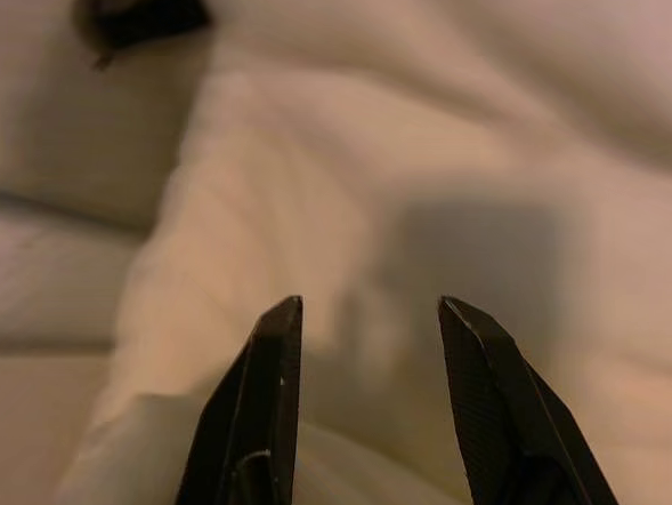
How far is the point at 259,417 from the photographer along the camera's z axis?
0.239 ft

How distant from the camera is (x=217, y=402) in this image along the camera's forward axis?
0.251ft

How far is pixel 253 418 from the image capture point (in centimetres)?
7.3

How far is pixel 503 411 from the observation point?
7.6 centimetres

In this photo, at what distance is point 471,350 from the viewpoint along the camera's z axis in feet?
0.298

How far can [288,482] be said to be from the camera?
8.4 centimetres

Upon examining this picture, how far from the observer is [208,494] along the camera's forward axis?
64mm

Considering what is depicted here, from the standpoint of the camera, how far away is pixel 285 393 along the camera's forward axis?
0.082 meters

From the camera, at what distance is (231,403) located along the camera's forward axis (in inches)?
3.00
